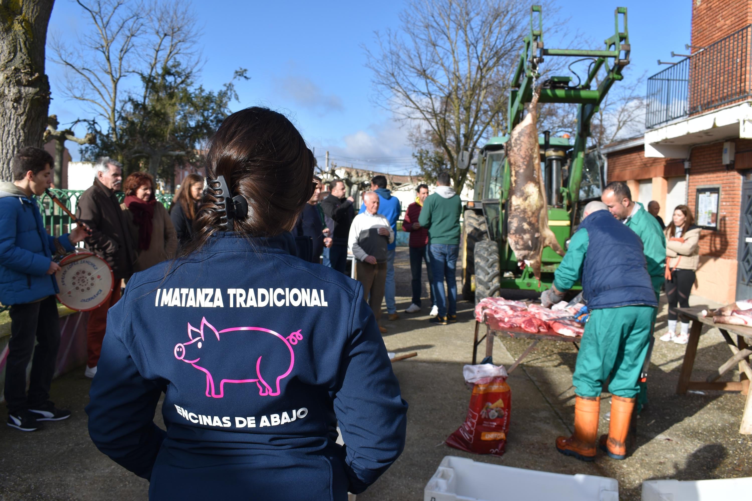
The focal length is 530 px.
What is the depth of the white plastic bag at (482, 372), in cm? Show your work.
Edges: (463, 375), (506, 372)
Physical span: about 31.9 cm
Span in the image = sqrt((506 - 463)^2 + (375 - 372)^2) = 43 px
Distance = focal length * physical span / span in the image = 530 * 31.9 / 43 = 393.2 cm
